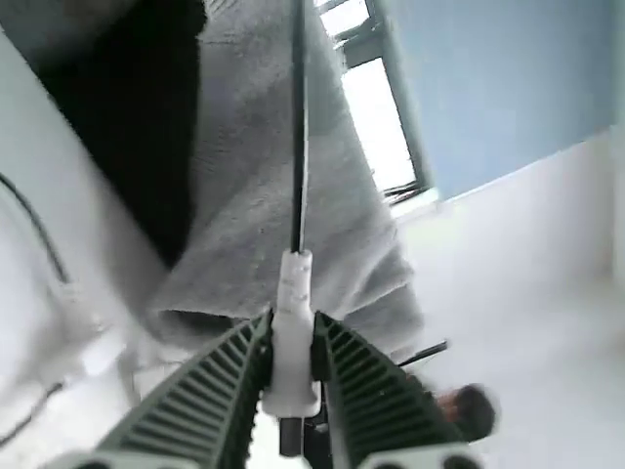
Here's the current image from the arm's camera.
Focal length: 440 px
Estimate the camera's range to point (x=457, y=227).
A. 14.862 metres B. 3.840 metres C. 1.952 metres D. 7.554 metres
C

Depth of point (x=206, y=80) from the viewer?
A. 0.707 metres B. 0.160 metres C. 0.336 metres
C

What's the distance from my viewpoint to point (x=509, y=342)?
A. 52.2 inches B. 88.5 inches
B

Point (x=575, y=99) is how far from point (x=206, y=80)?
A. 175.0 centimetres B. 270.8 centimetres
A

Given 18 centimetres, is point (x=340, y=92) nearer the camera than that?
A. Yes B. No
B

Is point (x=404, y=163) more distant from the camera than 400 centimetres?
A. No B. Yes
A

